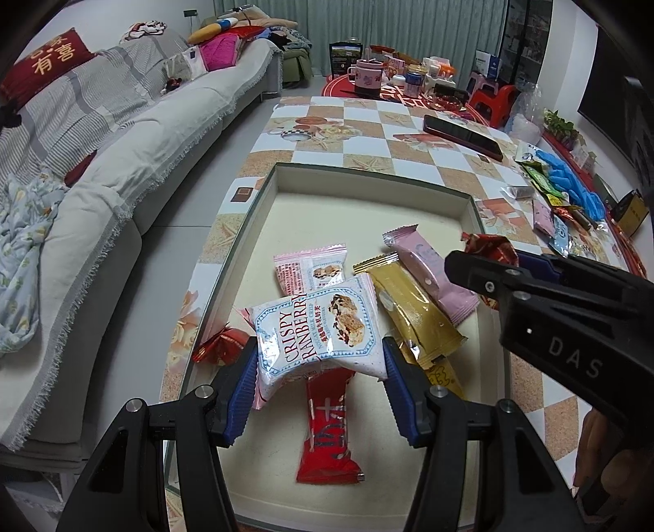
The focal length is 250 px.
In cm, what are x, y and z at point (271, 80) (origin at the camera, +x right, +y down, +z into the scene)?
(-40.8, -165.1, 156.7)

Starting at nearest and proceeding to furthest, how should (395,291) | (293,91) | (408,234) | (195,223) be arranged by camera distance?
1. (395,291)
2. (408,234)
3. (195,223)
4. (293,91)

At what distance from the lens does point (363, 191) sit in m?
0.24

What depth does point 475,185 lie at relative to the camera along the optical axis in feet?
0.91

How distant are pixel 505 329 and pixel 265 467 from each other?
154mm

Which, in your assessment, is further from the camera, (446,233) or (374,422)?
(446,233)

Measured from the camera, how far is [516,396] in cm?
14.5

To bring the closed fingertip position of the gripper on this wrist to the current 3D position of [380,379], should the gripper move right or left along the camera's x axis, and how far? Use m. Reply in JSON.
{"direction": "right", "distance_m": 0.026}

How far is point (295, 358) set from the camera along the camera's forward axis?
10.0 cm

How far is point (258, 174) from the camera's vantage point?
27.5 cm

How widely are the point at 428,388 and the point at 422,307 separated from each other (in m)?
0.09

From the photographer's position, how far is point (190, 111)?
79.8 centimetres

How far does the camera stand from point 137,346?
662mm

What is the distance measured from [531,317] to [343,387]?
107 millimetres

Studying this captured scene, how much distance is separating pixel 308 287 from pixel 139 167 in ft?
2.72

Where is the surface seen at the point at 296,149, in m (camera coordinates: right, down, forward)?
(-0.032, -0.176, 0.306)

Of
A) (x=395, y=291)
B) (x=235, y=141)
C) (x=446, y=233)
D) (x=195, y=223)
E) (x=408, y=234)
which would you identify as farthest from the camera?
(x=235, y=141)

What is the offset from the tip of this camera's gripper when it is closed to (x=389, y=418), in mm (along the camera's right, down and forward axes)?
(45, 56, 12)

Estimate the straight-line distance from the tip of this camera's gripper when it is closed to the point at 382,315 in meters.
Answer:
0.07

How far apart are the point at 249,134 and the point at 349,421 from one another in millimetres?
1650

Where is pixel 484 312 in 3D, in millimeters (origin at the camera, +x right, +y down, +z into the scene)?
(134, 27, 173)

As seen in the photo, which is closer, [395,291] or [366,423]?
[366,423]

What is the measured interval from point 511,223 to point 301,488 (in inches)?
13.75

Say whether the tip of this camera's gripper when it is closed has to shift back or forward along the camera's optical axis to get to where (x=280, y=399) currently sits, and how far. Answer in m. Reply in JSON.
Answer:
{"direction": "forward", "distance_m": 0.020}

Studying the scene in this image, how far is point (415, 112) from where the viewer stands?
39.6 cm

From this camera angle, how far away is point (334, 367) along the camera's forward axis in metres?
0.10

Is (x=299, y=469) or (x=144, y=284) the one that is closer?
(x=299, y=469)
